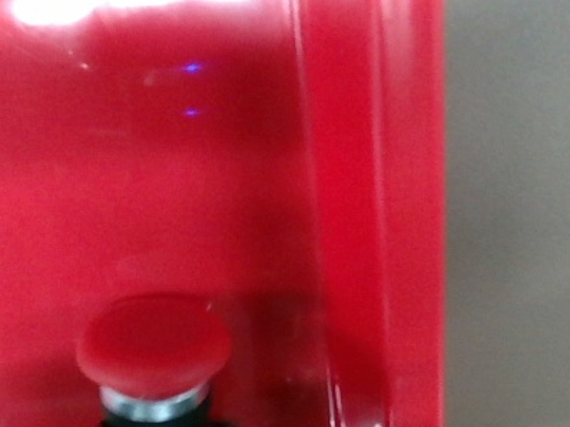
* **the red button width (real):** 4 cm
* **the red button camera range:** 15 cm
